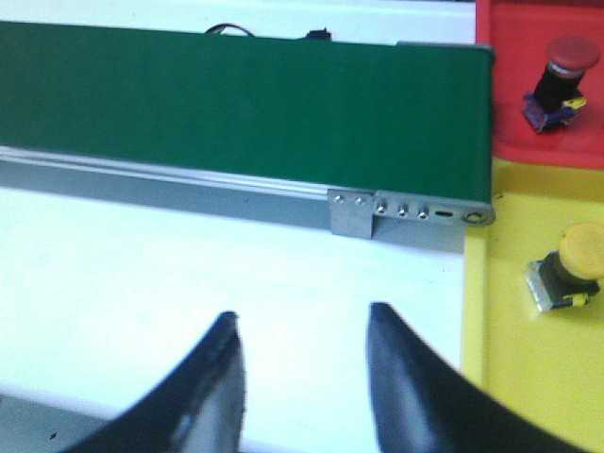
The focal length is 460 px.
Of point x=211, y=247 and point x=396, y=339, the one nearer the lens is point x=396, y=339.
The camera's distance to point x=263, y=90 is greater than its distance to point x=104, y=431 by 12.2 inches.
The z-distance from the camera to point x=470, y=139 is 13.2 inches.
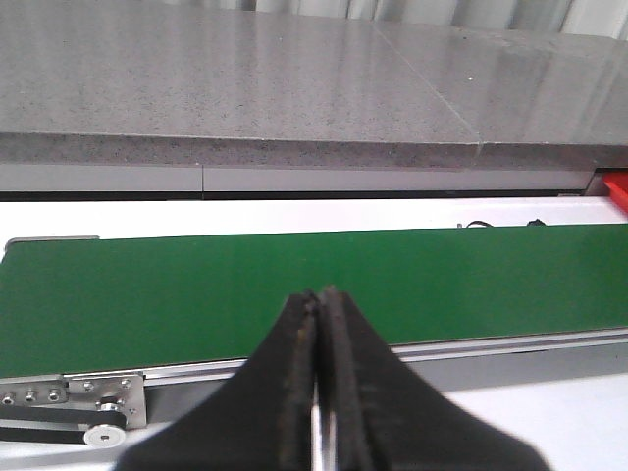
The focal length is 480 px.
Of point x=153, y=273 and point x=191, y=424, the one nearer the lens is point x=191, y=424.
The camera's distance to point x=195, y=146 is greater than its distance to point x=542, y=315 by 6.4 inches.
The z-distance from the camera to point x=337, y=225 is 24.8 inches.
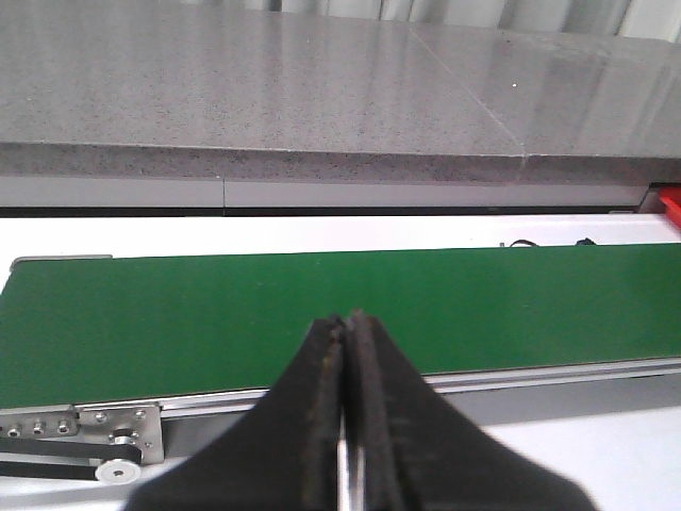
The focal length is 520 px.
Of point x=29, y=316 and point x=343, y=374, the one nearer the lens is point x=343, y=374.
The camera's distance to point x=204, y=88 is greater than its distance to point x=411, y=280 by 10.0 inches.
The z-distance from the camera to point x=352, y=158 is 24.5 inches.
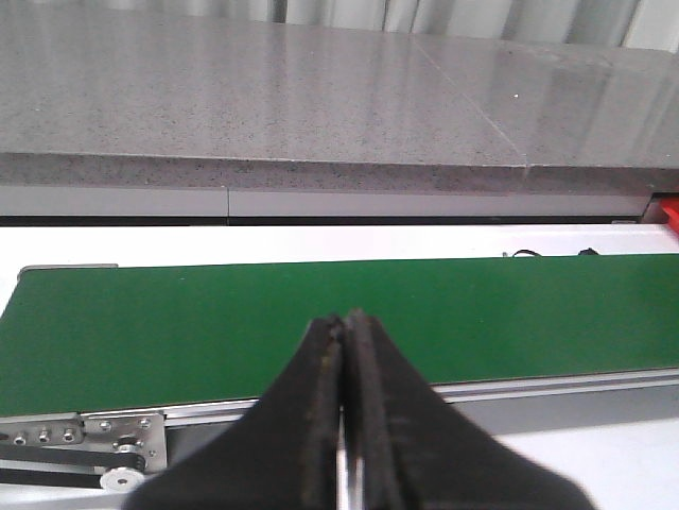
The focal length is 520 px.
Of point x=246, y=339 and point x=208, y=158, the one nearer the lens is point x=246, y=339.
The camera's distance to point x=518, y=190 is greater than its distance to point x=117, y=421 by 13.3 inches.
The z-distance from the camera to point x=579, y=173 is 26.8 inches.
